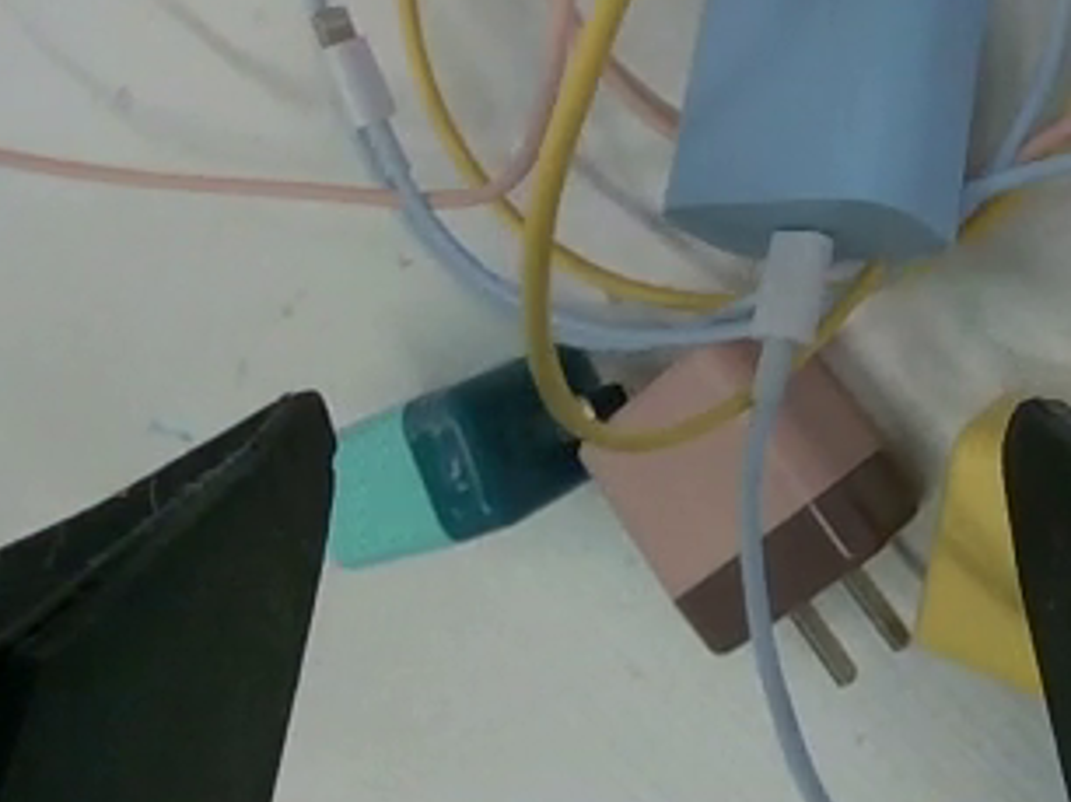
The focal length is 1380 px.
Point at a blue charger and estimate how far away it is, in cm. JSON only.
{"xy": [841, 43], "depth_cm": 19.5}
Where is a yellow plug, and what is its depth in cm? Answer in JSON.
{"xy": [974, 597], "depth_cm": 21.1}
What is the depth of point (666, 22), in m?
0.246
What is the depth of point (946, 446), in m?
0.236
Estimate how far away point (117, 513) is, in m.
0.108
